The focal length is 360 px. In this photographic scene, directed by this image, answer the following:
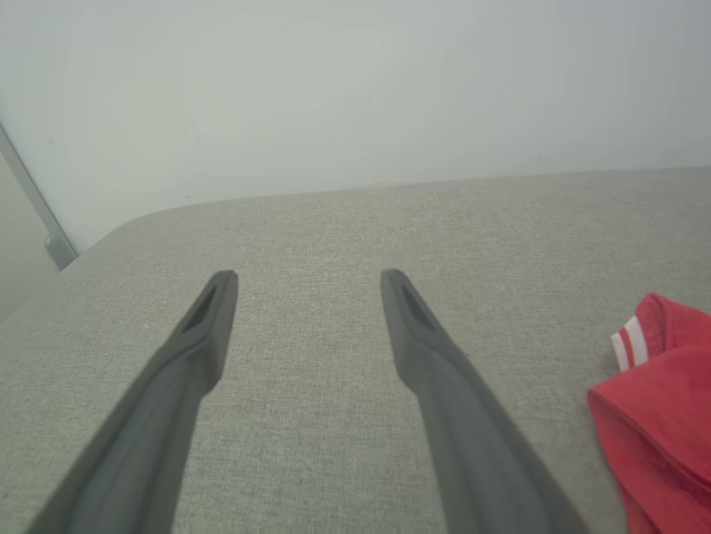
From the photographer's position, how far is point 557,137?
0.588m

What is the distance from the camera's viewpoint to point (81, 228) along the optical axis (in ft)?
2.528

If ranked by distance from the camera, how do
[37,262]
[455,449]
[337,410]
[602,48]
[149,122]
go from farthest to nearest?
1. [37,262]
2. [149,122]
3. [602,48]
4. [337,410]
5. [455,449]

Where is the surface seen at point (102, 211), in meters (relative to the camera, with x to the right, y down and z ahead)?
(-0.552, -0.122, 0.738)

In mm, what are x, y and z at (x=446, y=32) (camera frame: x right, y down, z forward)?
(130, -333, 508)

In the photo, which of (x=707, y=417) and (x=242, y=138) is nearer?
(x=707, y=417)

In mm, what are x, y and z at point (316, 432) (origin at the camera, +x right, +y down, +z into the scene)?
(-21, 88, 195)

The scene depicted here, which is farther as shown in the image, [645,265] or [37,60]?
[37,60]

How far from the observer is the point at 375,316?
10.05 inches

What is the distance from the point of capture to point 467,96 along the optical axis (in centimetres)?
55.8

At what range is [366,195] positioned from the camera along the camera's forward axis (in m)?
0.443

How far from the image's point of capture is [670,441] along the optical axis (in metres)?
0.147

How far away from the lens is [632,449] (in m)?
0.161

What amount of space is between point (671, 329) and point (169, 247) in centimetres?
41.2

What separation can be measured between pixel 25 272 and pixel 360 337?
0.825 m

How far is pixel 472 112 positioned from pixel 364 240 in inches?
14.30

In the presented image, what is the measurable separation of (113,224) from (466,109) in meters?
0.748

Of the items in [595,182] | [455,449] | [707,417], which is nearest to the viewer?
[455,449]

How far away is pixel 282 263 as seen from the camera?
32.2cm

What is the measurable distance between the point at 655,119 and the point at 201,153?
74.5 cm

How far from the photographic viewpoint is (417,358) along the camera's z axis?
0.267 feet

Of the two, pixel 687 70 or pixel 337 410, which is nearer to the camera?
pixel 337 410

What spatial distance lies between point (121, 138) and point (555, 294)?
73.7 cm
